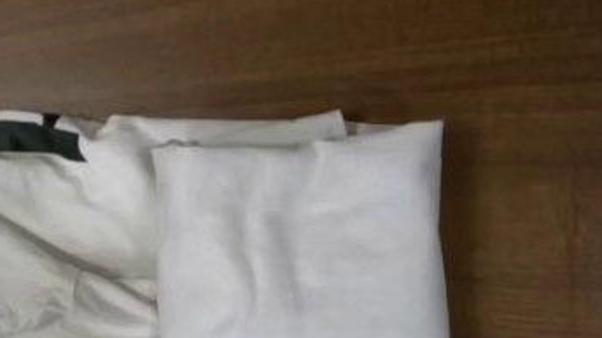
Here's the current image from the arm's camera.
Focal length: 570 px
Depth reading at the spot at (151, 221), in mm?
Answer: 316 mm
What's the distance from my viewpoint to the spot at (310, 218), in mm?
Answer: 279 mm
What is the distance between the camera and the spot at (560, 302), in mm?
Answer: 300 mm
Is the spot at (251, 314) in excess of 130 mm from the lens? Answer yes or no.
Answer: yes
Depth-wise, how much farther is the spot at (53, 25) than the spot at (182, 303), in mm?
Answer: 67 mm
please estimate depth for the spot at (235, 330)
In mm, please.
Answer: 283 mm
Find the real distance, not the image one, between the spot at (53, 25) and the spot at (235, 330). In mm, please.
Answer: 230 mm
